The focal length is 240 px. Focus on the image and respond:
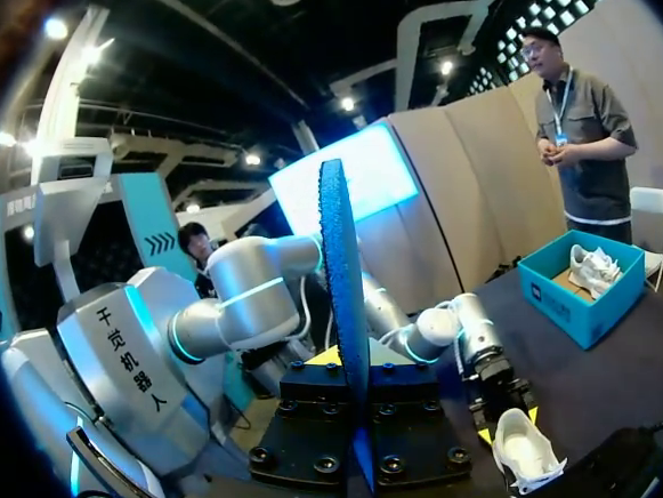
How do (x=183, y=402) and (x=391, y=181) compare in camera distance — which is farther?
(x=391, y=181)

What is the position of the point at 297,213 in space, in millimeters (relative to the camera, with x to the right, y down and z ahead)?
(-279, -288, 1914)

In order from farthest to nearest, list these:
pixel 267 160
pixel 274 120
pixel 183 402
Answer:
1. pixel 267 160
2. pixel 274 120
3. pixel 183 402

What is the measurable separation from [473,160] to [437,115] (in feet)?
1.82

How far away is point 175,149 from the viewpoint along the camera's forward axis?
3.62m

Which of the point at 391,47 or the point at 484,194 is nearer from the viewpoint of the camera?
the point at 484,194

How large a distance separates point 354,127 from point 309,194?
4200 mm

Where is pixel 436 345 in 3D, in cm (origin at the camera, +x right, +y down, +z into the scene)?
(21.9, 20.7, 44.7)

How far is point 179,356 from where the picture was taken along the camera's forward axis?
0.41 metres

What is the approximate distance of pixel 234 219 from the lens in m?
2.72

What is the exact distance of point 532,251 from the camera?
185.9 cm

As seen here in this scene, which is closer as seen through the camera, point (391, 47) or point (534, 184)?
point (534, 184)

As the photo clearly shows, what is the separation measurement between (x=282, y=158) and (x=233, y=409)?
5319 mm

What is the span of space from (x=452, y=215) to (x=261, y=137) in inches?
181.05

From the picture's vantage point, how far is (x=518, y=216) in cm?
185.3

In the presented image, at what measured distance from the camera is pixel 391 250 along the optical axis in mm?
2060

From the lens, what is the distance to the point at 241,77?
299.4 centimetres

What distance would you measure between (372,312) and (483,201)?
6.700 feet

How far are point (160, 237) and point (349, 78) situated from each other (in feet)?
14.47

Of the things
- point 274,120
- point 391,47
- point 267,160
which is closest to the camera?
point 391,47

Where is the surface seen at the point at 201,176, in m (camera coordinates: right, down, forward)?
(-3.017, -1.631, 4.753)

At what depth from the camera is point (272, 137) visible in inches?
198.28

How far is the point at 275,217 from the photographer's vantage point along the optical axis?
2479mm
